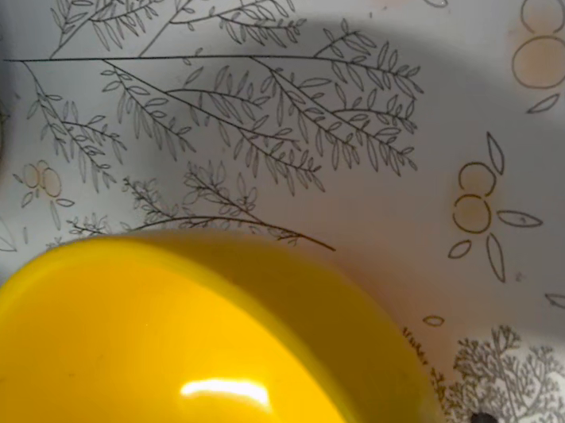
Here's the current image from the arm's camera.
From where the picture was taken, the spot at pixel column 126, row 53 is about 18.0 centimetres away.
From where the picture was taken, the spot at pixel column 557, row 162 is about 10.9 centimetres away.
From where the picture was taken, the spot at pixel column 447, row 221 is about 12.8 centimetres away.
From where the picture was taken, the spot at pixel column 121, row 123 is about 18.7 centimetres away.
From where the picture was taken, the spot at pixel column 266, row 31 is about 14.8 centimetres away.
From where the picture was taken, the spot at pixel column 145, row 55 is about 17.6 centimetres away.
